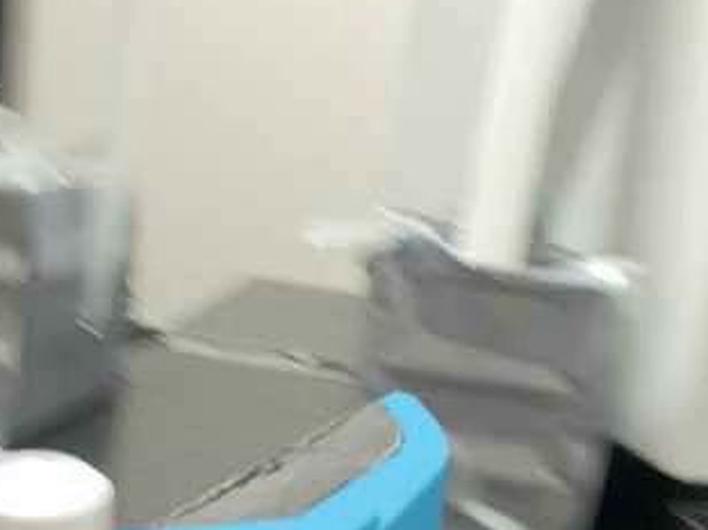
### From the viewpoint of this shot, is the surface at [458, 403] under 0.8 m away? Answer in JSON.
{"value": true}

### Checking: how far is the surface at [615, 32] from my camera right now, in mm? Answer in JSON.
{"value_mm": 416}

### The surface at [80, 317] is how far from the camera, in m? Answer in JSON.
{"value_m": 0.448}

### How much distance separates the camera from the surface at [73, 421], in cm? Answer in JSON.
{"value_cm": 45.9}

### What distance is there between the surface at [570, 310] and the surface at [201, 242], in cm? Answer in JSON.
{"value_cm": 90.0}

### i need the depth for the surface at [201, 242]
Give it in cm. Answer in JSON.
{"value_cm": 120.4}

